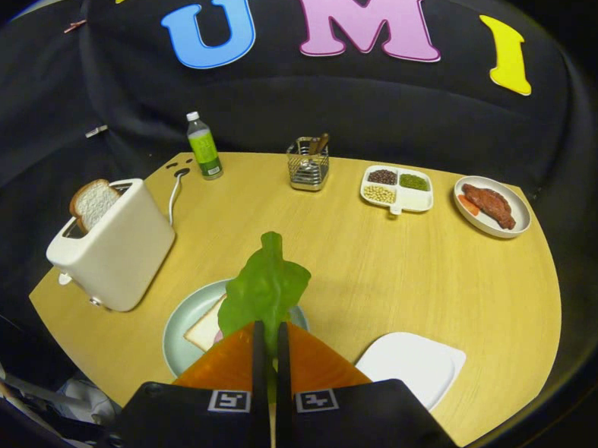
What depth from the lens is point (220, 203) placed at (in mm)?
562

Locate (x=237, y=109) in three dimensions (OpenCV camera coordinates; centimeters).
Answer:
(-18.4, -41.1, 68.5)

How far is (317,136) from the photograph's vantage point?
69.4cm

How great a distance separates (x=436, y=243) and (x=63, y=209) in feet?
4.064

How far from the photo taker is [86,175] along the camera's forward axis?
75.6 cm

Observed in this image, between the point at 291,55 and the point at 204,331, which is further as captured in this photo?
the point at 291,55

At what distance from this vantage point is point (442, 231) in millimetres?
429

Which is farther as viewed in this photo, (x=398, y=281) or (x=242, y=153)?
(x=242, y=153)

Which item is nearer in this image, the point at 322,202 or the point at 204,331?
the point at 204,331

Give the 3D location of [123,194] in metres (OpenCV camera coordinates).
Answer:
(-0.286, -0.058, 0.334)

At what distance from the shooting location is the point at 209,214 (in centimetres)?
53.0

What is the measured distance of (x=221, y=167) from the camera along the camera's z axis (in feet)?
2.169

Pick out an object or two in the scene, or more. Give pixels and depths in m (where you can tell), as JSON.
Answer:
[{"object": "leafy greens", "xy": [264, 287]}, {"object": "wire holder", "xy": [309, 163]}, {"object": "green label", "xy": [204, 147], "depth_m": 0.584}, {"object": "pale round plate", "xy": [181, 322], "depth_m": 0.301}, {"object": "white tray", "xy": [412, 363], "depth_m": 0.246}, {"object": "white divided dish", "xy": [397, 188], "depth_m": 0.511}]

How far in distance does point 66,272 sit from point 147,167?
0.889 metres

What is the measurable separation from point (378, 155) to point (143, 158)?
38.53 inches

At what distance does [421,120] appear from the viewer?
56.1 cm

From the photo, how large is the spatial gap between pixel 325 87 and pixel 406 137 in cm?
26.8

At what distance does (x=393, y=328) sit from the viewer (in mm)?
298
